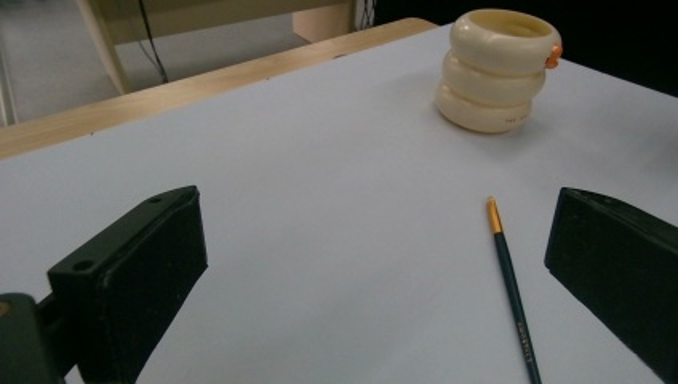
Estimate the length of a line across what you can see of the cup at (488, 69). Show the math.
Real span: about 10.0 cm
Edges: (443, 59), (544, 83)
Apparent span = sqrt((544 - 443)^2 + (83 - 59)^2) = 104 px
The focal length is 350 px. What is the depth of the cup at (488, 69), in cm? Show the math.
Distance = focal length * real span / apparent span = 350 * 10.0 / 104 = 33.7 cm
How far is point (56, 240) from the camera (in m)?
0.246
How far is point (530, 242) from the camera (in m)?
0.268
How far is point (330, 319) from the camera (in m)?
0.216
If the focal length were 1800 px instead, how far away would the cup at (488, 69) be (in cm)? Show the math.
Distance = focal length * real span / apparent span = 1800 * 10.0 / 104 = 173.1 cm
